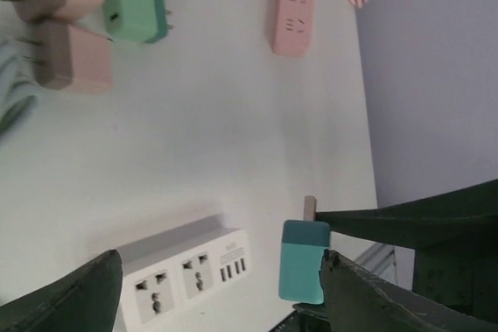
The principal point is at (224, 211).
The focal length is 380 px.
The pink plug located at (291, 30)'s position minus the fingertip position, in camera axes x right, y down, z forward, units of millimeters: what is it?
(85, -245, 319)
With the camera at the origin and axes x right, y down, z forward, what are the coordinates of the white power strip in millimeters?
(-41, 54, 312)
